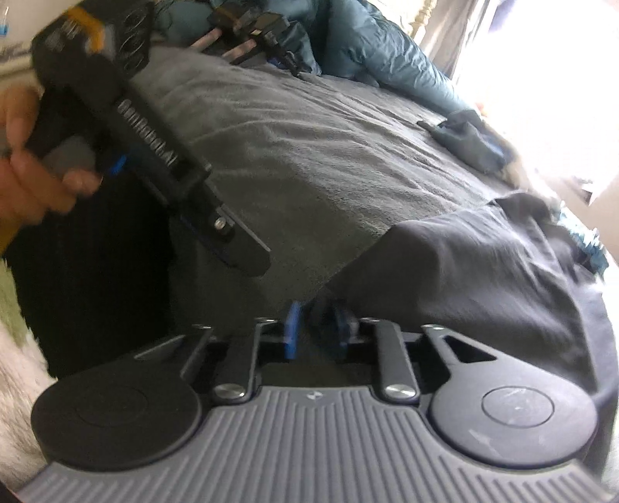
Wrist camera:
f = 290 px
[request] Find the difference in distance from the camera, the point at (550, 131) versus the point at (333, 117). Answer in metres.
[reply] The point at (550, 131) is farther from the camera than the point at (333, 117) by 1.349 m.
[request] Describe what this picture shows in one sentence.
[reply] A black gripper is in front of a bed-like surface covered in grey fabric, with a dark grey cloth hanging at its jaws, a hand holding another black device on the left, and puffy teal bedding in the background.
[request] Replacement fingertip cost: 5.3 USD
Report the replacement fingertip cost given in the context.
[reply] The replacement fingertip costs 5.3 USD.
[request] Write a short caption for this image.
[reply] Handheld grippers working with dark cloth
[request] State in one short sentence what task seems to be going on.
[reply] Grippers seem to be handling a dark grey cloth, perhaps to fold or spread it.
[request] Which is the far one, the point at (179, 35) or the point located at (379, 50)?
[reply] Of the point at (179, 35) and the point located at (379, 50), the camera is farther from the point located at (379, 50).
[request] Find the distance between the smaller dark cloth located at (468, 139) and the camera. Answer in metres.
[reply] Measured from the camera, the smaller dark cloth located at (468, 139) is 0.554 m away.
